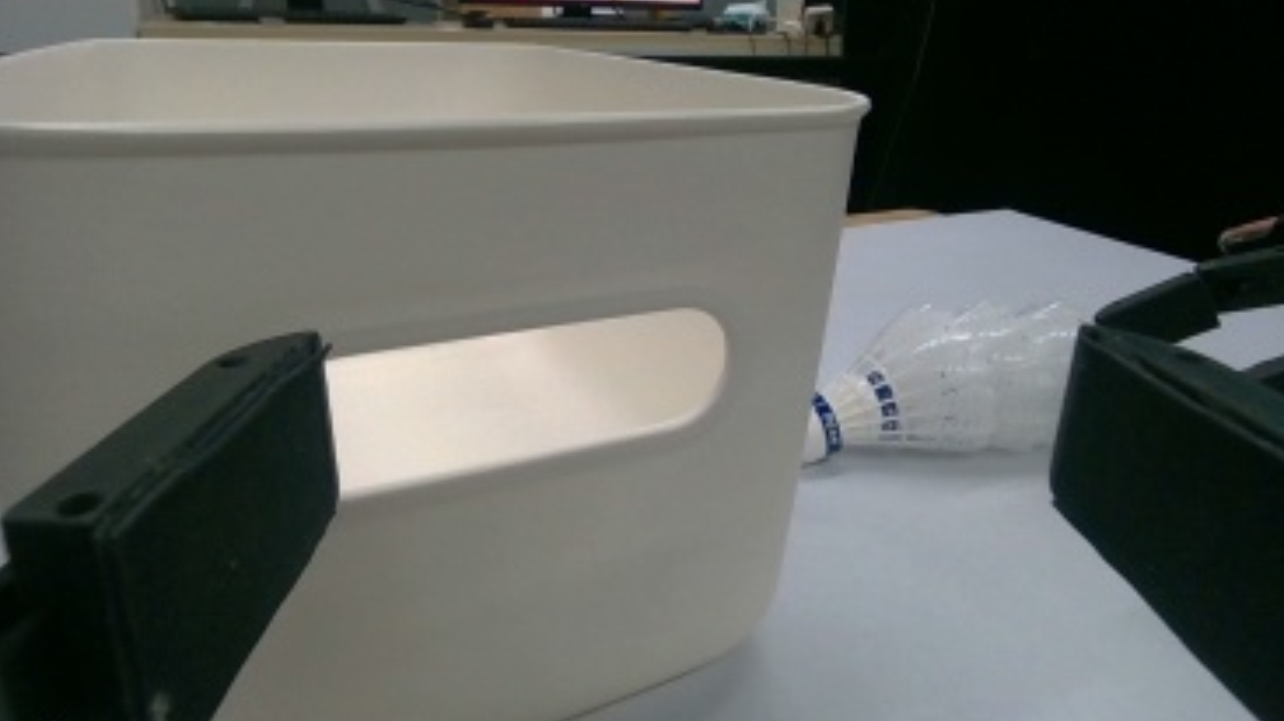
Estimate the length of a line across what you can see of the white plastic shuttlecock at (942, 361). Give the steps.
Actual span ≈ 5.9 cm
Edges: (940, 308), (947, 448)
Span in pixels = √((947 − 940)² + (448 − 308)²) = 140 px
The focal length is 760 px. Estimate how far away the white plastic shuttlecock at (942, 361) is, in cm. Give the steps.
Distance from the camera = focal length × actual span ÷ span in pixels = 760 × 5.9 ÷ 140 = 32.0 cm
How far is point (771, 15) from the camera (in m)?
1.96
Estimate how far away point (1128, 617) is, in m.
0.23
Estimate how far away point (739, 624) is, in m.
0.20
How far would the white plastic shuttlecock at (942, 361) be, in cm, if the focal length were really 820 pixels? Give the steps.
Distance from the camera = focal length × actual span ÷ span in pixels = 820 × 5.9 ÷ 140 = 34.6 cm
